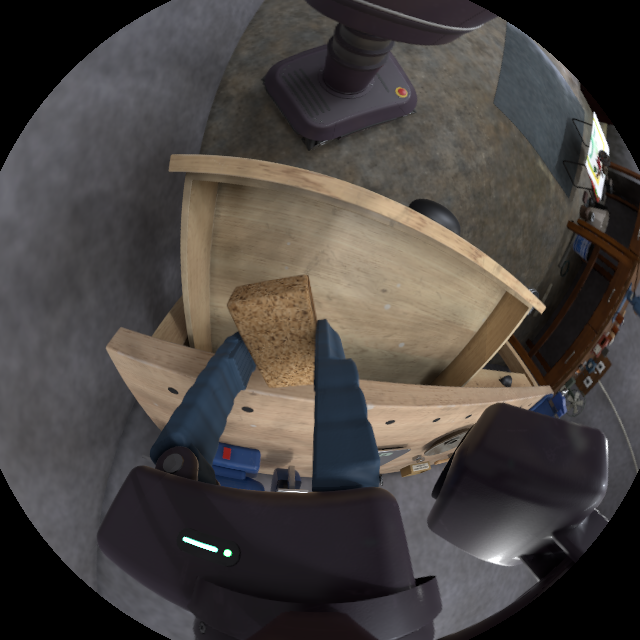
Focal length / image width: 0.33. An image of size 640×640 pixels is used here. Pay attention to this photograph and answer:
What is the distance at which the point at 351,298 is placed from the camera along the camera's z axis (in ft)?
1.173

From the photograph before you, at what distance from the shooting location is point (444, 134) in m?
0.620

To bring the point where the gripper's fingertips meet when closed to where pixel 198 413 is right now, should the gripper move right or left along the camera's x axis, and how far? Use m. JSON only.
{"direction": "left", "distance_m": 0.063}

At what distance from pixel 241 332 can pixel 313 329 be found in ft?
0.190

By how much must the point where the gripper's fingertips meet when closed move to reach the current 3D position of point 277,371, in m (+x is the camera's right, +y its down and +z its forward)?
(-0.039, 0.032, 0.001)

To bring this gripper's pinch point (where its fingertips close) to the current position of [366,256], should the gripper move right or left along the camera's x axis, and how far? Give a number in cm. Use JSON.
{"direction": "right", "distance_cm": 7.3}

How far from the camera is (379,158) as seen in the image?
2.426ft

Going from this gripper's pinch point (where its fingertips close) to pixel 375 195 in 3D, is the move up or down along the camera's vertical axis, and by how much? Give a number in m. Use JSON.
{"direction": "up", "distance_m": 0.128}

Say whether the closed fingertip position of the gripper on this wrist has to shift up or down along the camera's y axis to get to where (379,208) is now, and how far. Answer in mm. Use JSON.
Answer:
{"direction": "up", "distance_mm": 118}

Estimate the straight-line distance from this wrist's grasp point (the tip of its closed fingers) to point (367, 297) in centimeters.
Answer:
19.2

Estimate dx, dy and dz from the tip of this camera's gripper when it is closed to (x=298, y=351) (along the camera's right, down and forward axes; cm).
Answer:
(-1.7, 1.0, -1.5)

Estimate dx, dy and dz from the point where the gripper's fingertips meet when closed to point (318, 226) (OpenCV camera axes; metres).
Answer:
(-0.001, -0.148, 0.086)

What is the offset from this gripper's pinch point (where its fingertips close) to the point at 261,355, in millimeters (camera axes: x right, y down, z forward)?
(-50, 15, -13)

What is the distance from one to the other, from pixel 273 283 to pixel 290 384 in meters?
0.107

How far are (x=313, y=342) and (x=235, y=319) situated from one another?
65 mm

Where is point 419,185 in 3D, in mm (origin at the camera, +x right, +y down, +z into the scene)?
(484, -654, 810)

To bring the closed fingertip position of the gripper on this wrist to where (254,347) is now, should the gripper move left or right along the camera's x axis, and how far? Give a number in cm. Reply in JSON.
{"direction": "left", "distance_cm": 5.4}

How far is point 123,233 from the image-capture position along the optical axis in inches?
16.66

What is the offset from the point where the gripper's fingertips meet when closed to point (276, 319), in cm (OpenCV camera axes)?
(-3.1, -1.7, -3.7)

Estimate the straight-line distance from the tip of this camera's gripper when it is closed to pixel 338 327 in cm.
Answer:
20.7
